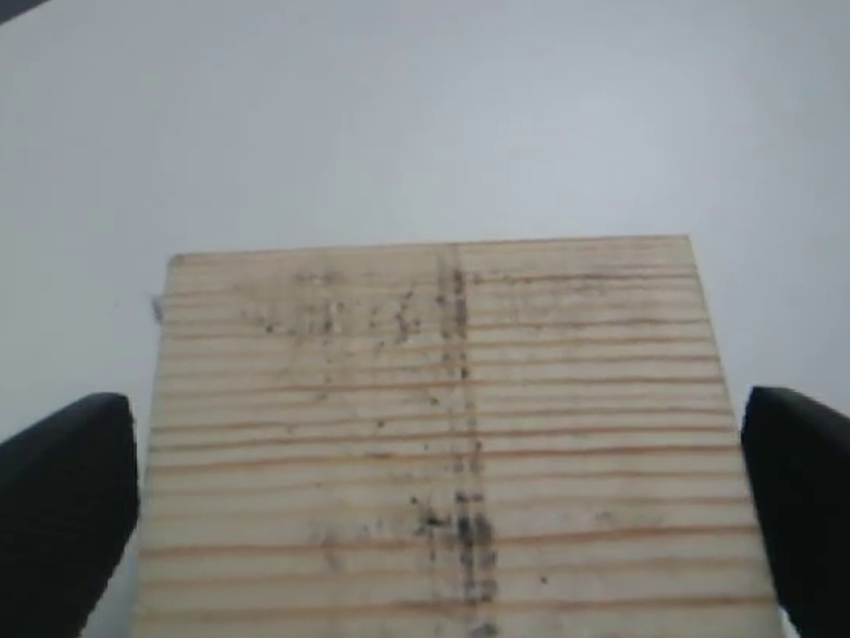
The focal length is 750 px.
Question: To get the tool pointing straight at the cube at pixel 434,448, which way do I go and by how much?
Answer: Left by 1 mm and up by 14 mm

